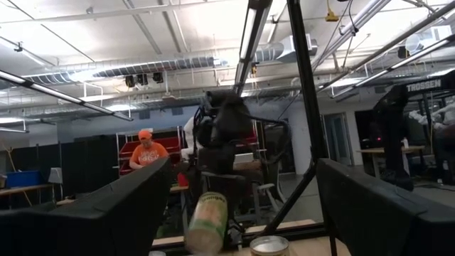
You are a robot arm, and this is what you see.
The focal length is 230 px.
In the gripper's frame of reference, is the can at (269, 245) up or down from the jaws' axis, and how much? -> 25.7 centimeters down
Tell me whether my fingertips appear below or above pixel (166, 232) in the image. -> Above
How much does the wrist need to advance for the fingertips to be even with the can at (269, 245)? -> About 19.8 centimeters
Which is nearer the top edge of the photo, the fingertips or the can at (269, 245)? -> The fingertips
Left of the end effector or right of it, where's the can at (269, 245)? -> Right
